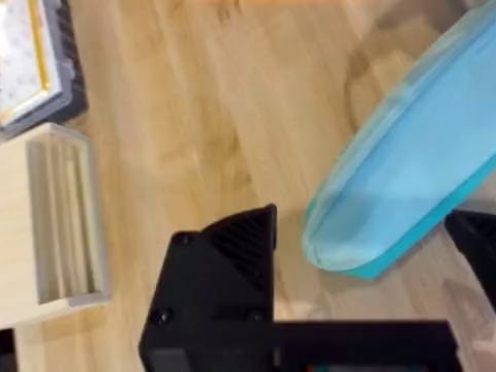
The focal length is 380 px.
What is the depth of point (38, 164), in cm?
38.5
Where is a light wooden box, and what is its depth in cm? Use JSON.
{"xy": [42, 277], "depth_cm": 35.0}
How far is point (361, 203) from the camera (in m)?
0.23
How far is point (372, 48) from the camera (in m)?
0.34
